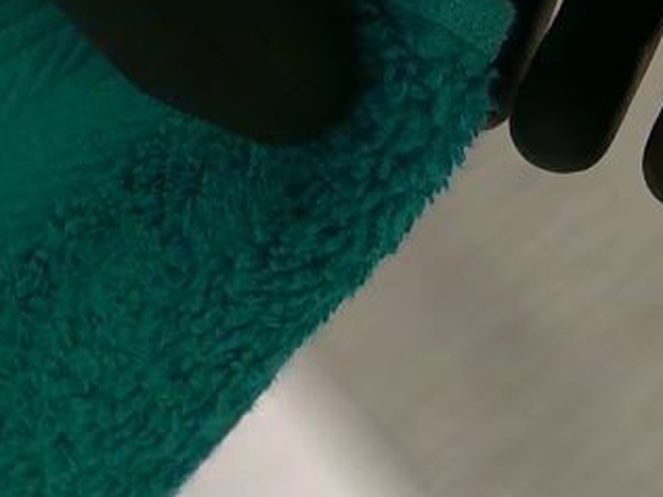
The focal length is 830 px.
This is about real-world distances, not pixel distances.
(1) Quick check: how far is point (485,420) from point (380,323)? No need to be exact. Reply in plain English.
Solution: Around 11 cm, point to point.
(2) Report the point-to-point distance between point (569,466) and point (540,258). No need to be exact. Reply in plain English.
Solution: Looks like 16 cm.
(3) Tell me how far into the scene point (540,258) sits, measured from the camera. No need to be exact. Reply in plain English.
Solution: Its depth is about 59 cm.
(4) Point (523,353) is how far from the camera? No need to be exact. Reply in plain English.
Solution: About 61 cm.
(5) what is distance of point (385,424) to the camera
No need to be exact. Reply in plain English.
Solution: Depth: 66 cm.
(6) What's the as-the-crow-flies distance from point (523,353) to point (385,424)? No need to be exact. Reply in plain English.
Solution: Straight line: 13 cm.
